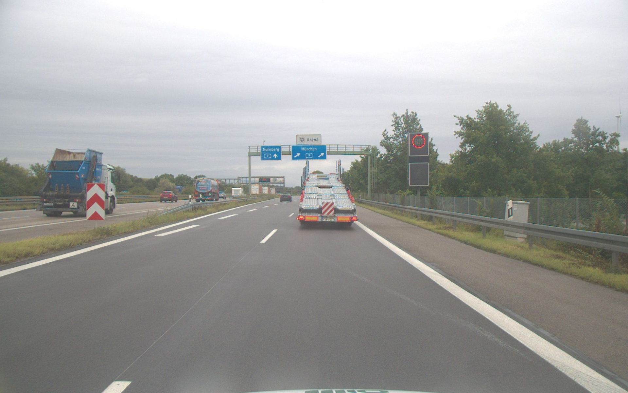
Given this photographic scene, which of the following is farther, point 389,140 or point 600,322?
point 389,140

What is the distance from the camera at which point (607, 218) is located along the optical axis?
13.9 metres

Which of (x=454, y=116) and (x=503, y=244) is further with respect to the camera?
(x=454, y=116)

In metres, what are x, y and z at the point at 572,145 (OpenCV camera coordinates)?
(29.71, -5.33, 61.92)

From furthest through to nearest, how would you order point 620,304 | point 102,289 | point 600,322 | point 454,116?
point 454,116, point 102,289, point 620,304, point 600,322

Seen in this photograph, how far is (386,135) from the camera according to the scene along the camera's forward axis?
6912 centimetres

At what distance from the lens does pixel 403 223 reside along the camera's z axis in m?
27.9

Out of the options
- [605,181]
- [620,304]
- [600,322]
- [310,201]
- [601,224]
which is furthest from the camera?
[605,181]

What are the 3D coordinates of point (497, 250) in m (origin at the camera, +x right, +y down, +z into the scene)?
(5.05, 1.54, 14.93)

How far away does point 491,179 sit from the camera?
46.6 m

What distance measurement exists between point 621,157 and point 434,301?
67.1m

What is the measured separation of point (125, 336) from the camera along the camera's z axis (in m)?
5.68

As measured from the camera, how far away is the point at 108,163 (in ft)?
59.4

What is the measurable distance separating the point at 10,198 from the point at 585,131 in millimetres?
57465

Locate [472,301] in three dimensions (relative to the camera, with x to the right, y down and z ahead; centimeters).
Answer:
(227, 152, 781)

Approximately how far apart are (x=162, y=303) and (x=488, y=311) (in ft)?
14.7

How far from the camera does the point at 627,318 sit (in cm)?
685

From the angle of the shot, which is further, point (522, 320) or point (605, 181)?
point (605, 181)

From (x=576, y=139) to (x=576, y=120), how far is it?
11.2 ft

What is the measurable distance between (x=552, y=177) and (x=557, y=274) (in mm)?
40805

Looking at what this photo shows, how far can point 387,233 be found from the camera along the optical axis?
20796mm

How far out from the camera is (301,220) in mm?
21738

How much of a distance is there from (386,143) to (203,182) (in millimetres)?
27270
